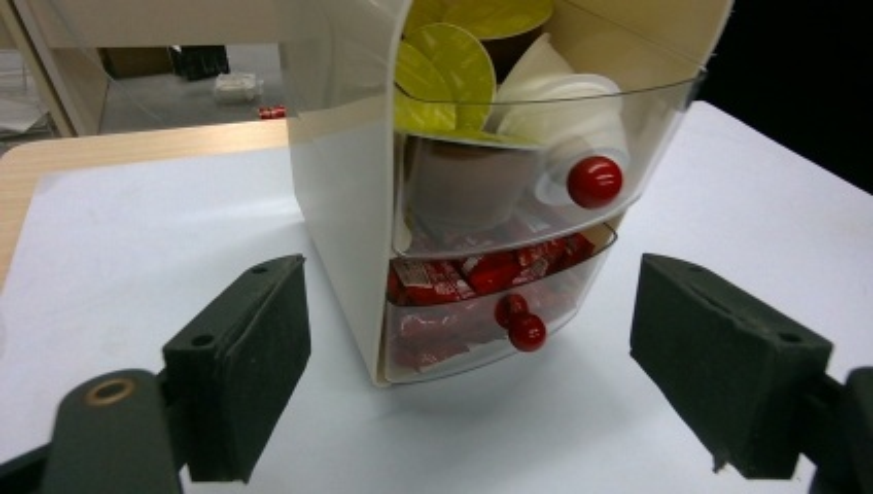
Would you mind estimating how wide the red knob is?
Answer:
About 0.017m.
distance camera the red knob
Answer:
About 0.139m.
